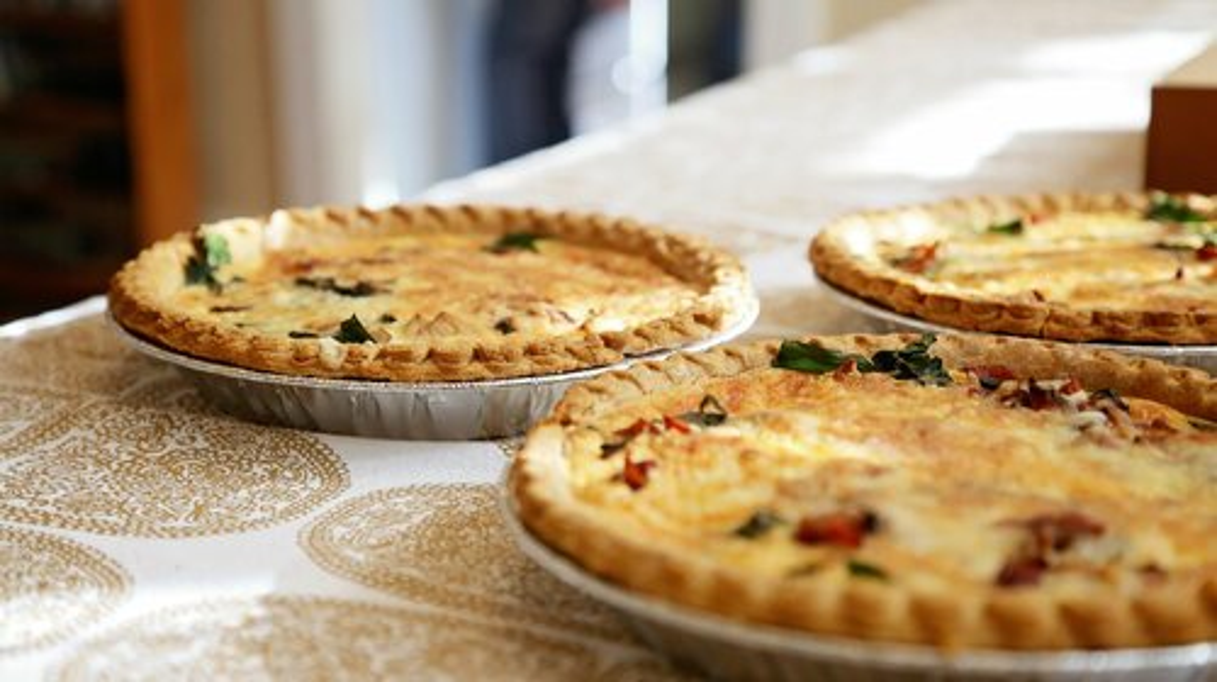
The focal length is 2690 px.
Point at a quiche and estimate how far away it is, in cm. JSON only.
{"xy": [427, 293], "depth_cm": 105.1}
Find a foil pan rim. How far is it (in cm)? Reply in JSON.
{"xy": [422, 388], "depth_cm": 92.6}
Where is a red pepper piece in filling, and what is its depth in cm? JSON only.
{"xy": [836, 529], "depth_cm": 77.0}
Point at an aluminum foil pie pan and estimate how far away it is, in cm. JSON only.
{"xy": [393, 395], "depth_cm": 93.2}
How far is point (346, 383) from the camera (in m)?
0.929
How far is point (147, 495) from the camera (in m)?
0.906
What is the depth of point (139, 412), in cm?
99.1
